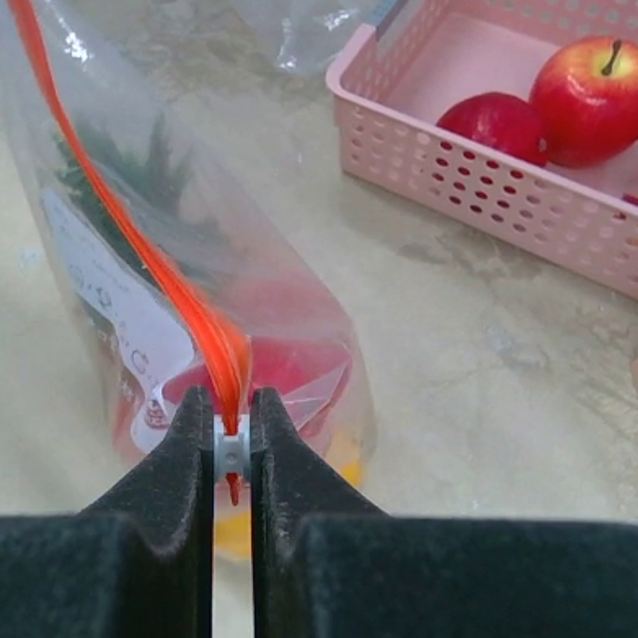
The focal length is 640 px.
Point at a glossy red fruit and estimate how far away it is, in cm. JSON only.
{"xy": [498, 119], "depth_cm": 39.1}
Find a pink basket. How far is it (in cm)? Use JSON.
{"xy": [487, 4], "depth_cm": 50.9}
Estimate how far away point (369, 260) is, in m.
0.440
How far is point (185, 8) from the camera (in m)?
0.568
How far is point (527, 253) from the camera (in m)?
0.430
